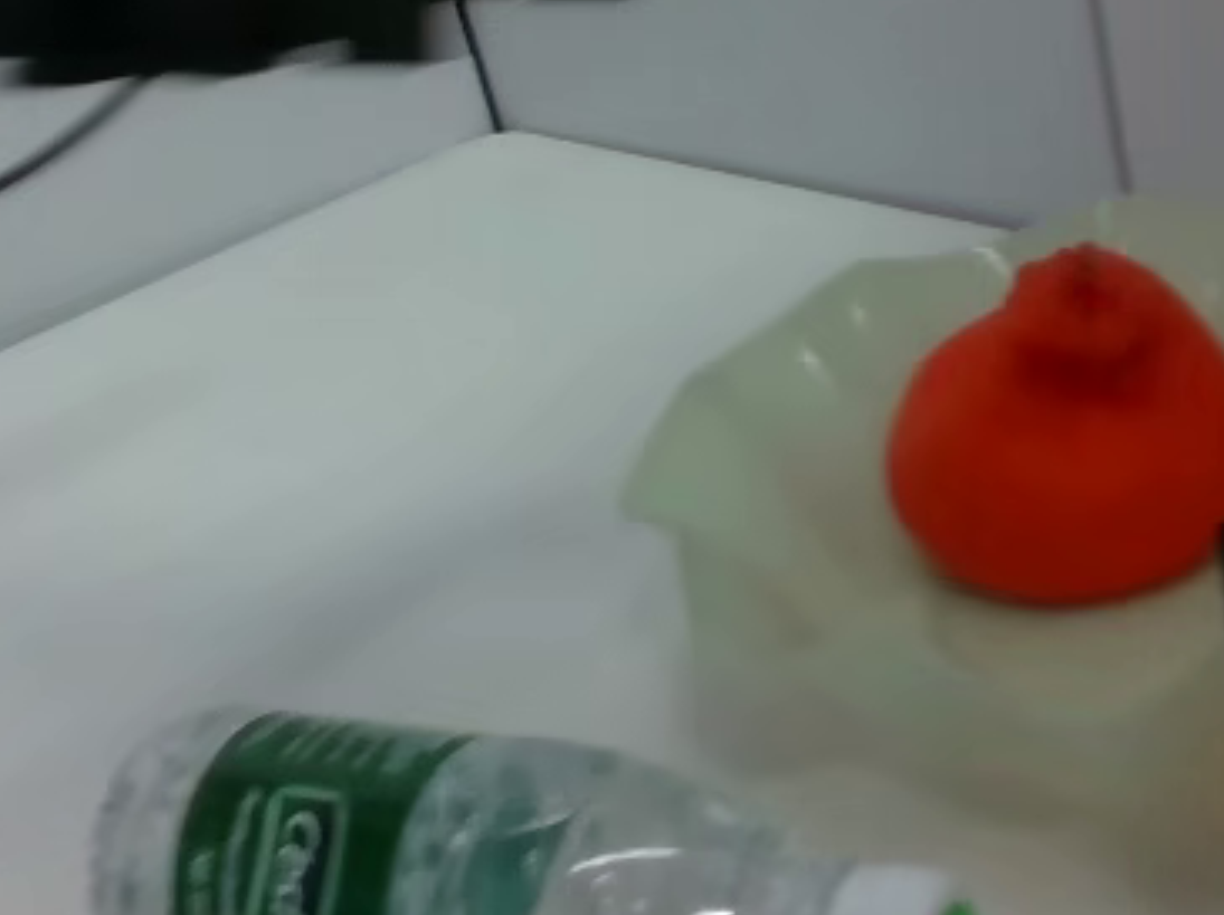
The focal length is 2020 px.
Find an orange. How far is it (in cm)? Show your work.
Position in the image: (1078, 434)
Endpoints: (940, 575), (1208, 327)
Size in pixels = √((1208 - 940)² + (575 - 327)²) = 365 px
True size ≈ 8.6 cm
Distance from the camera = focal length × true size / size in pixels = 2020 × 8.6 / 365 = 47.6 cm
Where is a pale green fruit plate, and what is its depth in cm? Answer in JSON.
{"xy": [752, 477], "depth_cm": 52.1}
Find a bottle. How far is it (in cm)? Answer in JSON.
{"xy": [518, 906], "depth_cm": 36.0}
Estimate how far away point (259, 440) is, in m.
0.720
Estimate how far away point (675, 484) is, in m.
0.508
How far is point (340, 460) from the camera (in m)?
0.685
